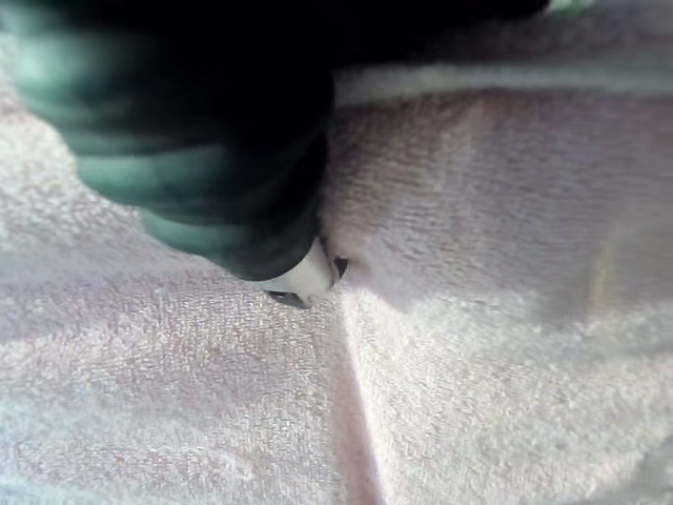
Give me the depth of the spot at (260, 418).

12 cm

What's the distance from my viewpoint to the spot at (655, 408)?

12 cm

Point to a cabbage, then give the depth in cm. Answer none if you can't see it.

none

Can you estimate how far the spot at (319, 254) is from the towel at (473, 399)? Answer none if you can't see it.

7 cm

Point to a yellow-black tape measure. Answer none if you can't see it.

none

